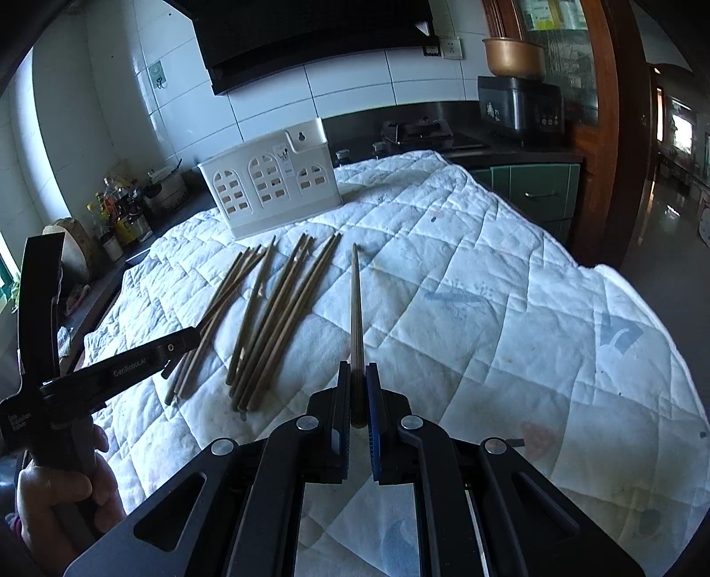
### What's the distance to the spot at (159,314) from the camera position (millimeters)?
314 millimeters

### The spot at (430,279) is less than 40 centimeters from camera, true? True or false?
True

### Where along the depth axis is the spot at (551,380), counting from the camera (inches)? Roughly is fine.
6 inches

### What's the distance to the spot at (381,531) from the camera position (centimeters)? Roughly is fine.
11 centimeters

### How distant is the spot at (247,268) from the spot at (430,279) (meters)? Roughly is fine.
0.22 meters

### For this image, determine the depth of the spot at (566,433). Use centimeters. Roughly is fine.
11 centimeters

